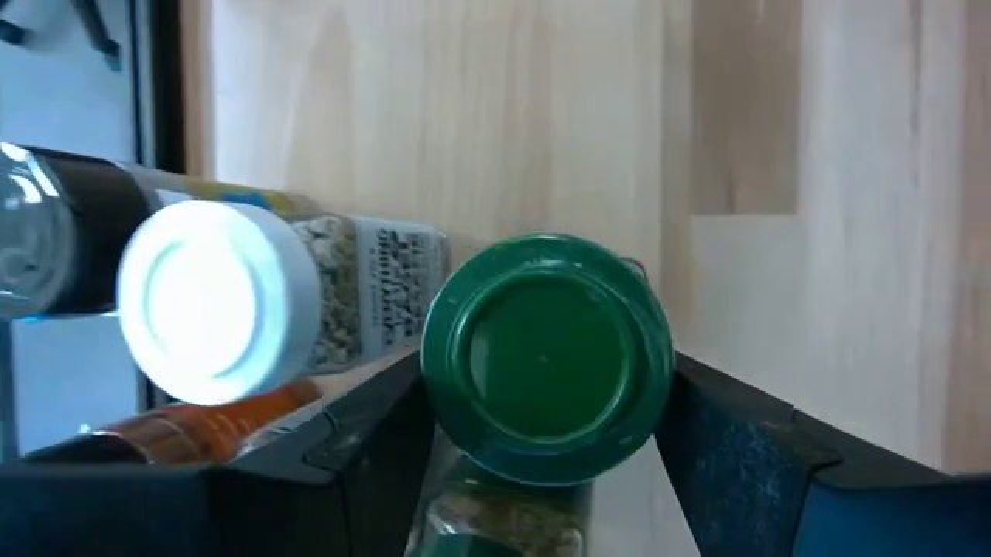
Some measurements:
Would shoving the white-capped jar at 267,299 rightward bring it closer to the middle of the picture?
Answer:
Yes.
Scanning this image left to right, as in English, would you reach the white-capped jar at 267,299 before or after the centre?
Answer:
Before.
